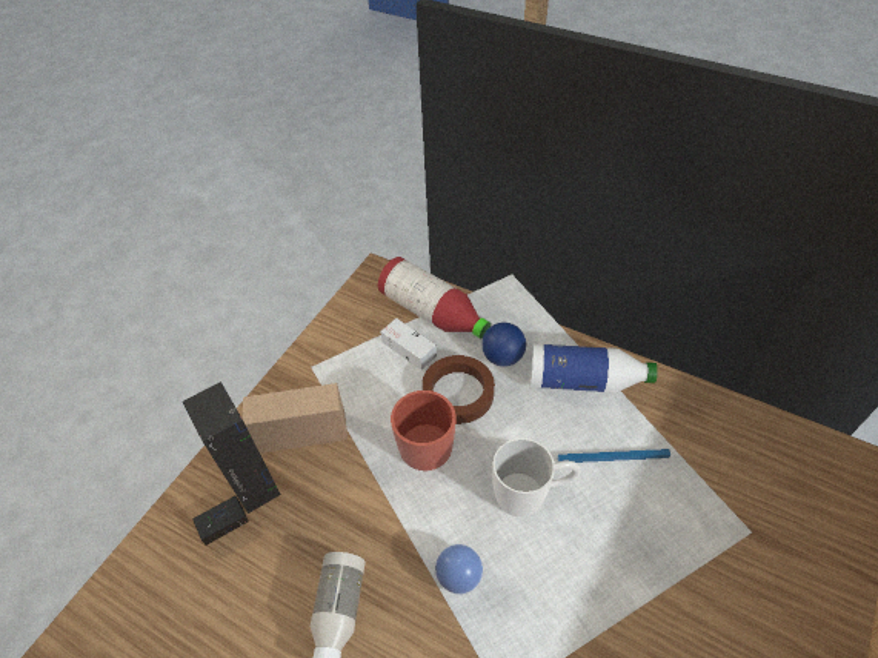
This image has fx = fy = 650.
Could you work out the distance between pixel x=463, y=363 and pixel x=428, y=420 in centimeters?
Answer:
10.7 centimeters
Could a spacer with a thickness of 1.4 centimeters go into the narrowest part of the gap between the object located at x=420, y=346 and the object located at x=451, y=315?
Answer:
yes
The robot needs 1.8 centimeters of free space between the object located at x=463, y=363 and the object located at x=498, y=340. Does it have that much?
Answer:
no
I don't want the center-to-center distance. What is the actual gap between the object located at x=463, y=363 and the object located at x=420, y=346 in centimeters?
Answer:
1.7 centimeters
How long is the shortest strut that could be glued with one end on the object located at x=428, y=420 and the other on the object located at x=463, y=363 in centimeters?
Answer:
0.9 centimeters
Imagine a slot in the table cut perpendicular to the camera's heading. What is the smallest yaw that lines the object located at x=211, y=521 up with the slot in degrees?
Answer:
33°
